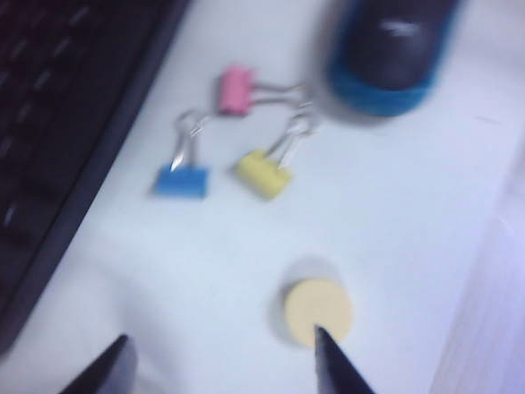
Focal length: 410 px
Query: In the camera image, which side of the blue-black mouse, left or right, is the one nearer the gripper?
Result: left
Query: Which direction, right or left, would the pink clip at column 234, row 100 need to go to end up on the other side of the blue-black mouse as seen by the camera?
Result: right
